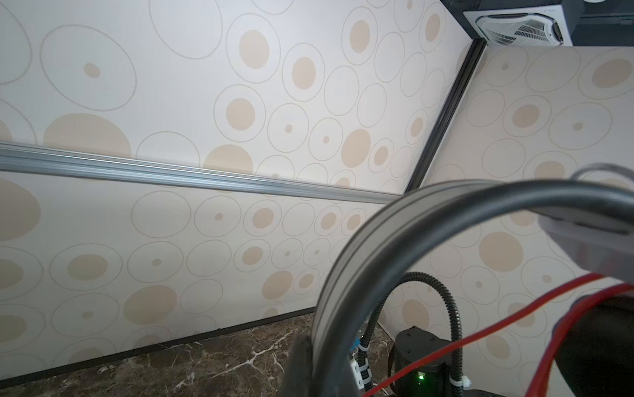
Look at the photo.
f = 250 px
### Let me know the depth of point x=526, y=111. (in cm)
about 68.5 cm

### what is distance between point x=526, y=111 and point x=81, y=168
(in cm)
about 100.1 cm

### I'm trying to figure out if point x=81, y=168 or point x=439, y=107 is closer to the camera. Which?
point x=81, y=168

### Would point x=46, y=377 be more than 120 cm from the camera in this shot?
no

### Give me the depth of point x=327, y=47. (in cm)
about 54.3 cm

